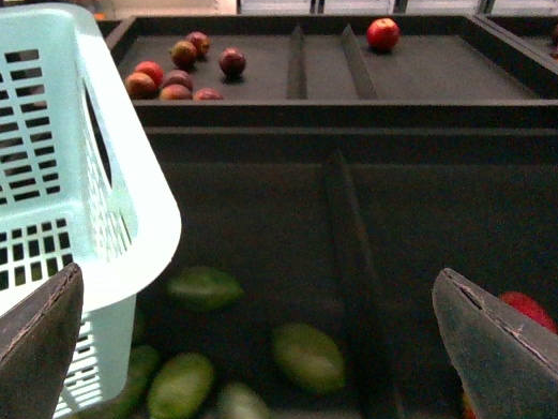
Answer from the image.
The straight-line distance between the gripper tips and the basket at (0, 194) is 37.1 cm.
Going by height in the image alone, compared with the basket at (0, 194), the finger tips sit lower.
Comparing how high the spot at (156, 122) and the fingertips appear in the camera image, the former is higher.
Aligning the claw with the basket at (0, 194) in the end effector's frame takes 21.9 cm left and 13.8 cm down.
